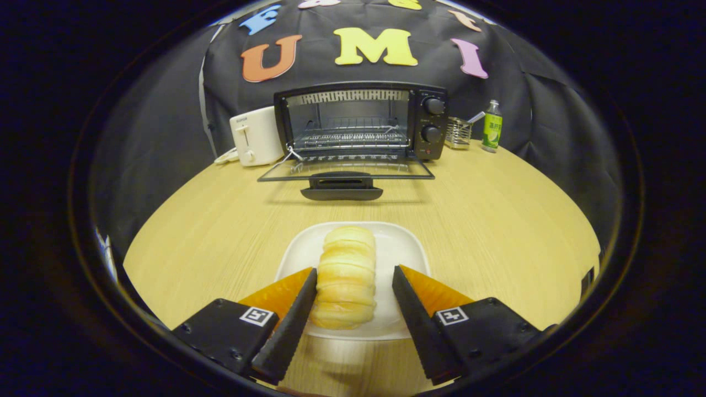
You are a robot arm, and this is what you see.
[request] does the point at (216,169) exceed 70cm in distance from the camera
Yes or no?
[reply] no
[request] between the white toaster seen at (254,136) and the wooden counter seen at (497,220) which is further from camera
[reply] the white toaster
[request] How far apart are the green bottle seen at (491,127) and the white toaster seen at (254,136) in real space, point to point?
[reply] 69.9cm
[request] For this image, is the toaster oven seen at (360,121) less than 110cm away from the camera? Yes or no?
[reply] yes
